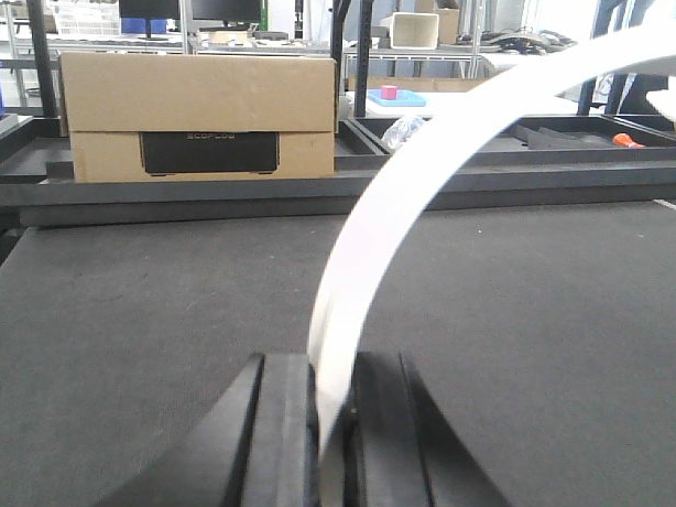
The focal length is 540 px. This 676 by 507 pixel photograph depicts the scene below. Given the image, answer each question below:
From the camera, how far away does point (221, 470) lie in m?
0.071

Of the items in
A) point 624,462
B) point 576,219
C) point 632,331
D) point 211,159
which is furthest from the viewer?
point 576,219

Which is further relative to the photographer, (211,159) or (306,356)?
(211,159)

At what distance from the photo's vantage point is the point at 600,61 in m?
0.103

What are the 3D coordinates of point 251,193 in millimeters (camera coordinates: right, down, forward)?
(-156, -108, 971)

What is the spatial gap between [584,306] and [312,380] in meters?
0.745

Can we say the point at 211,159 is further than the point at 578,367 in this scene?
Yes

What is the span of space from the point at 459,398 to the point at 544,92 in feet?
1.688

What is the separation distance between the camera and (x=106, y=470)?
18.63 inches

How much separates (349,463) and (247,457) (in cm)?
1.5

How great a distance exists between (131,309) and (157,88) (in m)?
0.388

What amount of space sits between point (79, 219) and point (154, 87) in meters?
0.258

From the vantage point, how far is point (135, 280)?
776 mm

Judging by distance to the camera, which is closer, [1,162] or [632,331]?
[632,331]

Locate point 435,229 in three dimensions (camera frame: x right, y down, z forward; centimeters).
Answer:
(17.6, -4.3, 99.3)

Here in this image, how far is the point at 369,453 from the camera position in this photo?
0.078 metres

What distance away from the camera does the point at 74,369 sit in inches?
23.30

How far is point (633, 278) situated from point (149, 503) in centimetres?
90.7

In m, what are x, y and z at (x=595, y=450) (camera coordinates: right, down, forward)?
(0.232, 0.177, 0.510)

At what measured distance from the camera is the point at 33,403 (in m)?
0.541

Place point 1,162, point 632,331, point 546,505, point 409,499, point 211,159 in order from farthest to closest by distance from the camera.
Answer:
point 1,162 > point 211,159 > point 632,331 > point 546,505 > point 409,499

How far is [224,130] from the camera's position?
939 mm

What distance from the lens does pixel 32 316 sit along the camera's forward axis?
681 millimetres
